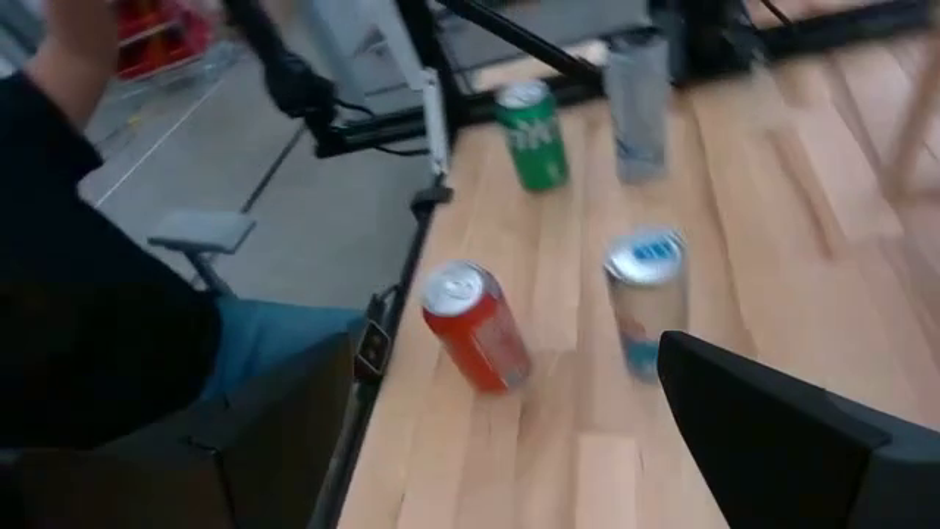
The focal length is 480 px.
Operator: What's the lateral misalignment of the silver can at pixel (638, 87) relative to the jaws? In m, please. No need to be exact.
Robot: right by 0.16 metres
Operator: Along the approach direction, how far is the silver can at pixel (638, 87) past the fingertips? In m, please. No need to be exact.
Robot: approx. 0.40 metres
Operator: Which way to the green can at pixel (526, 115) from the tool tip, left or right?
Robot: right
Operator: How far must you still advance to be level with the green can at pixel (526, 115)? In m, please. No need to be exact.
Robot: approx. 0.44 metres
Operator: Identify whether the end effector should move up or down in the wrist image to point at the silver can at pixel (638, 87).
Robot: up
